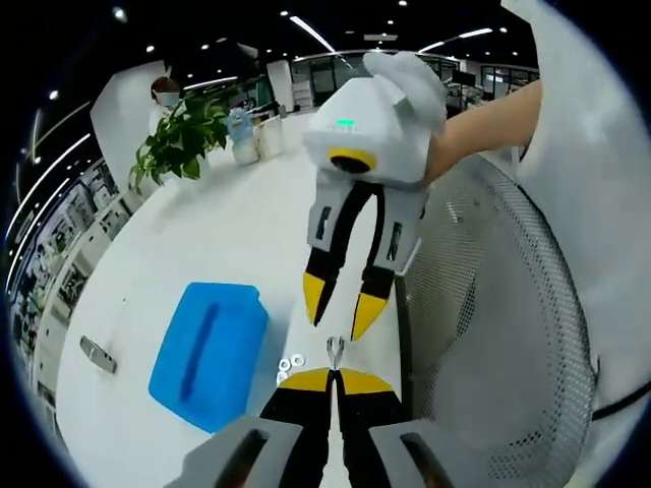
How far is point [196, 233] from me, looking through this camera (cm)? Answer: 42.2cm
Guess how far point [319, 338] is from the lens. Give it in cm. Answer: 23.6cm
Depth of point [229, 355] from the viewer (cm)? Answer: 22.5cm
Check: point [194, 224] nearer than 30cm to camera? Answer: no
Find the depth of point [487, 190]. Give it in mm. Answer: 192mm
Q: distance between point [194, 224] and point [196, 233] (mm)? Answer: 52mm
